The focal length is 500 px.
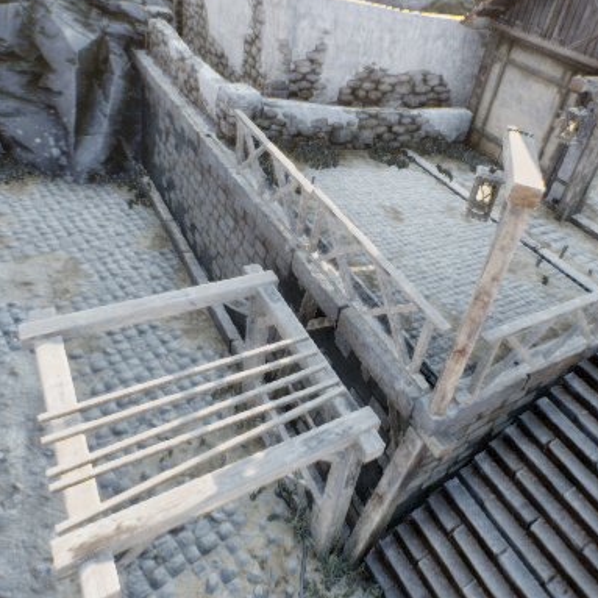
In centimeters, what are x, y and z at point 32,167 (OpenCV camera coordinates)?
(-734, -380, 1498)

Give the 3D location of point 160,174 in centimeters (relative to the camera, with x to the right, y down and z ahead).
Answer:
(-369, -351, 1410)

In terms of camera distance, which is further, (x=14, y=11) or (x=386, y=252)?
(x=14, y=11)

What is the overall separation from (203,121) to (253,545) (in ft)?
27.7

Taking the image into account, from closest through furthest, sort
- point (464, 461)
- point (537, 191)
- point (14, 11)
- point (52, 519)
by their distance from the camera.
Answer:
point (537, 191)
point (464, 461)
point (52, 519)
point (14, 11)

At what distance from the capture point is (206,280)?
38.4ft

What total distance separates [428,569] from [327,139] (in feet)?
26.9

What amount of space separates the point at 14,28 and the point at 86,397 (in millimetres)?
10564

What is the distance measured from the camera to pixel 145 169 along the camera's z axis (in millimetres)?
15172

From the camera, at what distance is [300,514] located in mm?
8083

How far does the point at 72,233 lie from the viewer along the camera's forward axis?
13.2 m

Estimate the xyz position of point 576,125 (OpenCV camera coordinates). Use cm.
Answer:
(469, -293, 758)

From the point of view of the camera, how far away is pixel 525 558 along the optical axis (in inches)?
264

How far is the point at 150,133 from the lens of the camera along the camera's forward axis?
47.8ft

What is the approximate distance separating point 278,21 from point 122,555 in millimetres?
8913

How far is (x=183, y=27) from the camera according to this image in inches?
560

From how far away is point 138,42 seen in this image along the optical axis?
1461 cm

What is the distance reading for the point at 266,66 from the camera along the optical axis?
400 inches

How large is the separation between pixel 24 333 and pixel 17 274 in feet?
20.3

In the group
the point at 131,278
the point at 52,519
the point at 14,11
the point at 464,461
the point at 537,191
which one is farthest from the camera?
the point at 14,11

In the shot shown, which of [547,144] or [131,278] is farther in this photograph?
[131,278]

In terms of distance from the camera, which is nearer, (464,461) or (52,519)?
(464,461)

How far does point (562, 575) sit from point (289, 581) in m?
3.71
